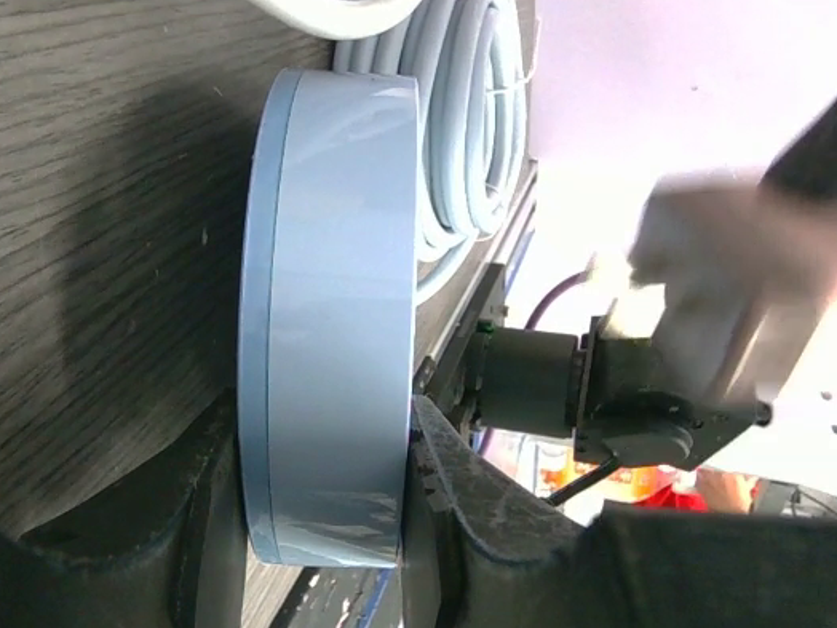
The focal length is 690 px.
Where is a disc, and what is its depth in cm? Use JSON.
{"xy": [328, 258], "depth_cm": 10.5}
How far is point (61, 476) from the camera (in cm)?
12.4
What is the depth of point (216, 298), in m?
0.166
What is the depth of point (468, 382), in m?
0.406
